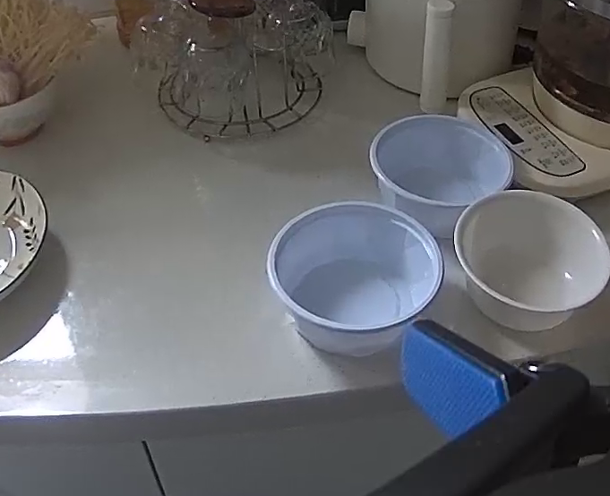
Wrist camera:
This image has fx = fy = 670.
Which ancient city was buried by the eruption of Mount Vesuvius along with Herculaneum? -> Pompeii
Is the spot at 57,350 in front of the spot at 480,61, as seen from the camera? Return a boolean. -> True
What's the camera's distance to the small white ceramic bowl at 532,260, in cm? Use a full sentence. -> The image puts the small white ceramic bowl at 532,260 at a depth of 50.6 centimeters.
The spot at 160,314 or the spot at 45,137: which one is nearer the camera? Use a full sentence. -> Between the spot at 160,314 and the spot at 45,137, the one more in the foreground is the spot at 160,314.
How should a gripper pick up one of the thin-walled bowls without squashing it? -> Grip the rim gently
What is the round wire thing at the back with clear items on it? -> A rack holding glassware
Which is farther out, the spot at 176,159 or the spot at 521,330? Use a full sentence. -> Of the spot at 176,159 and the spot at 521,330, the more distant from the viewpoint is the spot at 176,159.
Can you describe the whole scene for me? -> A shiny pale countertop holds three empty bowls grouped on the right, with a patterned plate partly visible on the left. Behind them are a wire rack of glassware, a container of pale stringy food and some kitchen appliances. A dark gripper with a blue pad reaches in from the lower right.
